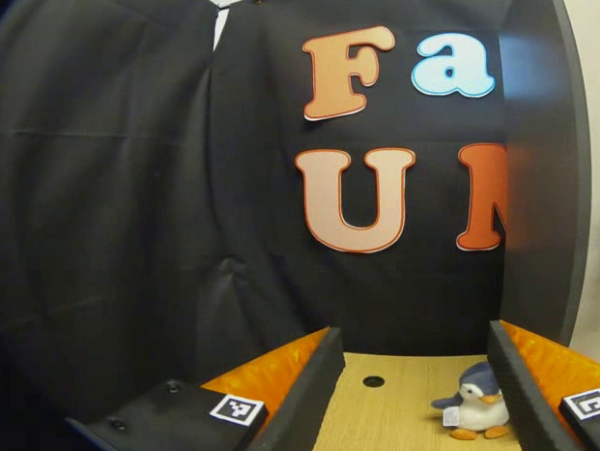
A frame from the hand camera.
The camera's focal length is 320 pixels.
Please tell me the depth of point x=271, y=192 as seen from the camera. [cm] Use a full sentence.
The distance from the camera to point x=271, y=192 is 89.0 centimetres.
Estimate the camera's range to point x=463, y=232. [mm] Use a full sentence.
Looking through the camera, point x=463, y=232 is about 682 millimetres away.
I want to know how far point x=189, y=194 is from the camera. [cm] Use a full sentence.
The depth of point x=189, y=194 is 82.3 centimetres.
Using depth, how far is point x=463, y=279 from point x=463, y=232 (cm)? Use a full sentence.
The vector from point x=463, y=279 to point x=463, y=232 has a length of 14.4 centimetres.
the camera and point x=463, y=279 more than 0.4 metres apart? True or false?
True.
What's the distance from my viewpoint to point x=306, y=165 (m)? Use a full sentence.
In camera coordinates, point x=306, y=165 has a depth of 0.827 metres.
